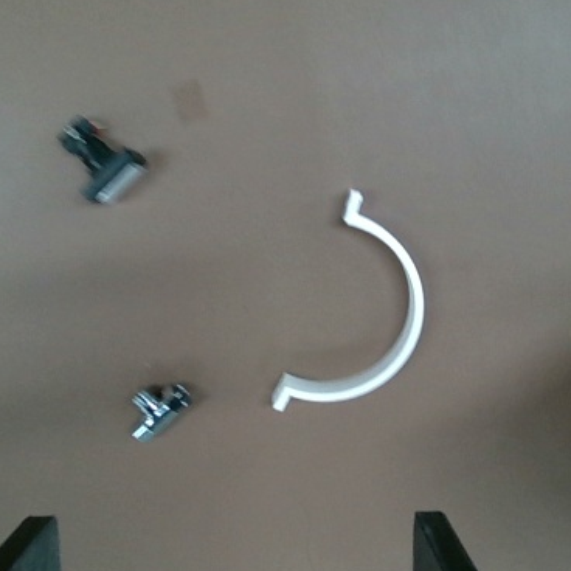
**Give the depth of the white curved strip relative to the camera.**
514 mm

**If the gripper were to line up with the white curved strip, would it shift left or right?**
right

